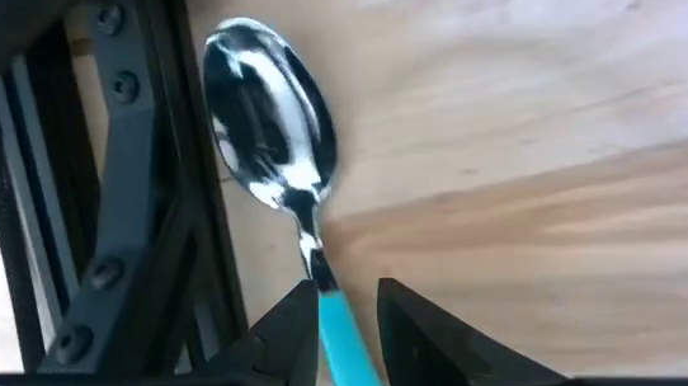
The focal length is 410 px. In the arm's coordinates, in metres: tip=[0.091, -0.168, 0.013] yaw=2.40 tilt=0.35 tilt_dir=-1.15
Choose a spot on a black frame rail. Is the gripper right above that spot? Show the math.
Black frame rail: pixel (146, 184)
Spot straight below the gripper: (375, 262)
Error right in the picture ≈ -0.069 m
Error up in the picture ≈ 0.028 m
Picture right, in the arm's axes = (cos(yaw), sin(yaw)) = (cos(2.40), sin(2.40)) = (-0.737, 0.675)
Picture up, in the arm's axes = (-sin(yaw), cos(yaw)) = (-0.675, -0.737)
Move = error right × picture right + error up × picture up = -0.069 × (-0.737, 0.675) + 0.028 × (-0.675, -0.737) = (0.032, -0.067) m
Target = tip + move = (0.091, -0.168) + (0.032, -0.067) = (0.123, -0.235) m
Length of the move = √(0.032² + (-0.067)²) = 0.074 m
Lined up (within 0.02 m)? 0.074 ≥ 0.02, so no
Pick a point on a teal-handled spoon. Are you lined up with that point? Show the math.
Teal-handled spoon: pixel (273, 121)
Spot straight below the gripper: (375, 262)
Error right in the picture ≈ -0.034 m
Error up in the picture ≈ 0.047 m
Picture right, in the arm's axes = (cos(yaw), sin(yaw)) = (cos(2.40), sin(2.40)) = (-0.737, 0.675)
Picture up, in the arm's axes = (-sin(yaw), cos(yaw)) = (-0.675, -0.737)
Move = error right × picture right + error up × picture up = -0.034 × (-0.737, 0.675) + 0.047 × (-0.675, -0.737) = (-0.007, -0.058) m
Target = tip + move = (0.091, -0.168) + (-0.007, -0.058) = (0.084, -0.226) m
Length of the move = √((-0.007)² + (-0.058)²) = 0.058 m
Lined up (within 0.02 m)? 0.058 ≥ 0.02, so no
